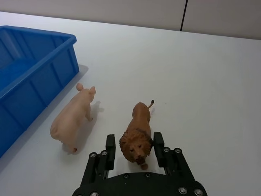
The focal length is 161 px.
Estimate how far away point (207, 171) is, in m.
0.19
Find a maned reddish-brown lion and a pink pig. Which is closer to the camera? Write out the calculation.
Maned reddish-brown lion: pixel (139, 118), depth: about 17.3 cm
Pink pig: pixel (73, 120), depth: about 19.6 cm
Compare the depths: 17.3 < 19.6
Closer to the camera: maned reddish-brown lion
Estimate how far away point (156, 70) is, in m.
0.33
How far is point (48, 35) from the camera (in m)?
0.30
